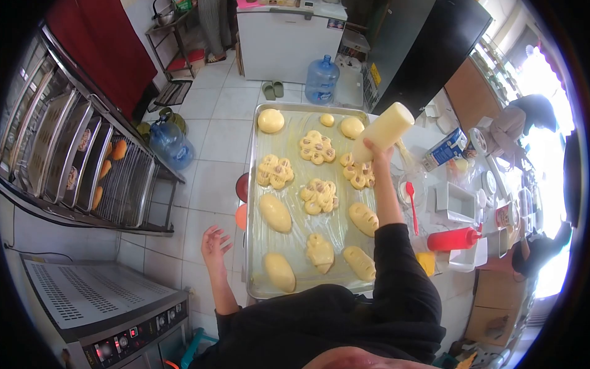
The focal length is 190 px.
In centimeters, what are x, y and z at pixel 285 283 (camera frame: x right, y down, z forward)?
(-2.3, 26.0, 45.6)

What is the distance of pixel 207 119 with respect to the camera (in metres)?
1.449

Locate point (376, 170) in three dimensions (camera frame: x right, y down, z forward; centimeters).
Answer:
(21.4, -3.4, 46.6)

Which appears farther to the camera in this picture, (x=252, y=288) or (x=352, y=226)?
(x=352, y=226)

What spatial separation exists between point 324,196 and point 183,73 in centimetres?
204.8

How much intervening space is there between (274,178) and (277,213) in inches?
3.93

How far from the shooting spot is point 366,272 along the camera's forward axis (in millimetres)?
461

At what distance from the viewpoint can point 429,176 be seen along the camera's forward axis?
0.605 metres

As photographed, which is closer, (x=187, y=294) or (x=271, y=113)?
(x=271, y=113)

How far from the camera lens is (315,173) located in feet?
1.857

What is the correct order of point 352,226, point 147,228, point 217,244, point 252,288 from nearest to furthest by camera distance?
point 217,244 < point 252,288 < point 352,226 < point 147,228

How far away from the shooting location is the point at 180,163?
123.1cm

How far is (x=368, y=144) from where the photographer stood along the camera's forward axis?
1.452 ft

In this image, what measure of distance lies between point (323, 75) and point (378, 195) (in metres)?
1.242

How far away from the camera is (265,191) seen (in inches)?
21.26

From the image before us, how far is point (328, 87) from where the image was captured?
4.783 feet

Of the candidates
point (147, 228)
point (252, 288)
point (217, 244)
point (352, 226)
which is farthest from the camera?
point (147, 228)

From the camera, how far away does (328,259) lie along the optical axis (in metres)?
0.468

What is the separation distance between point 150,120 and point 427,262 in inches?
88.04

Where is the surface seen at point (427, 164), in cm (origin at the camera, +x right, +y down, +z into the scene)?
(50.2, -7.0, 59.2)

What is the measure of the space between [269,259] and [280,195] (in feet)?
0.599

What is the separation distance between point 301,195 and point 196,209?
41.07 inches

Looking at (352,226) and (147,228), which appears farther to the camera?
(147,228)
